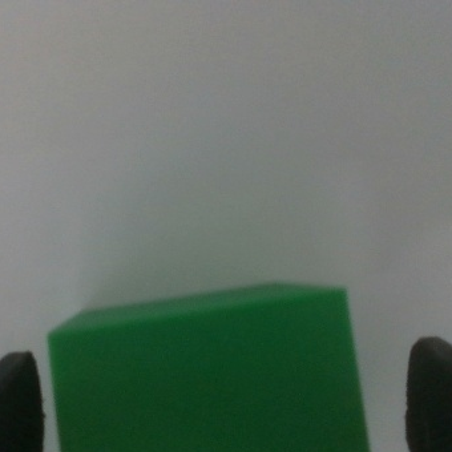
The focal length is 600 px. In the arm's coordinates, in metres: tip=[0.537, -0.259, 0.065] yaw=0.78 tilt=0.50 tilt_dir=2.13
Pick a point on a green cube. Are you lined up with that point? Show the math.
Green cube: pixel (210, 390)
Going straight down, the gripper lands at: (235, 386)
Gap right in the picture ≈ -0.005 m
Gap up in the picture ≈ 0.001 m
Picture right, in the arm's axes = (cos(yaw), sin(yaw)) = (cos(0.78), sin(0.78)) = (0.711, 0.703)
Picture up, in the arm's axes = (-sin(yaw), cos(yaw)) = (-0.703, 0.711)
Move = gap right × picture right + gap up × picture up = -0.005 × (0.711, 0.703) + 0.001 × (-0.703, 0.711) = (-0.004, -0.003) m
Goal = tip + move = (0.537, -0.259) + (-0.004, -0.003) = (0.533, -0.262) m
Distance to move = √((-0.004)² + (-0.003)²) = 0.005 m
Lined up (within 0.02 m)? 0.005 < 0.02, so yes
